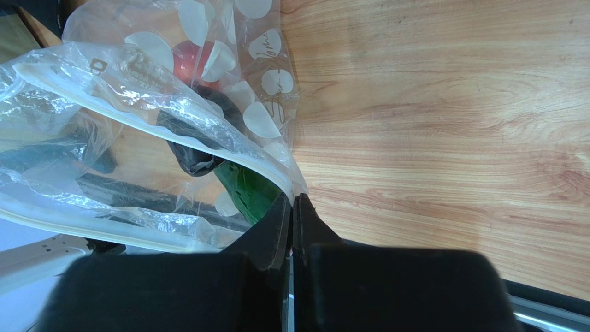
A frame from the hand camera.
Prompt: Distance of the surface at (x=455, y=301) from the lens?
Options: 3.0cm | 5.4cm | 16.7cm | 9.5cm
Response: 3.0cm

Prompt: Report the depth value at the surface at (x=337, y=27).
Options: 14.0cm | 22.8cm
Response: 22.8cm

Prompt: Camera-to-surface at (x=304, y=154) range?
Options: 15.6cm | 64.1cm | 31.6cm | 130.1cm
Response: 31.6cm

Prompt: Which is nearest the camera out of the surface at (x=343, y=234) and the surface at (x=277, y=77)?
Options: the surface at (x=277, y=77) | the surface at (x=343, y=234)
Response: the surface at (x=277, y=77)

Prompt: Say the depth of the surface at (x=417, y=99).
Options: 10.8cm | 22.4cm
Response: 22.4cm

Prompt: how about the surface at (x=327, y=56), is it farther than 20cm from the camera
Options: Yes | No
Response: Yes

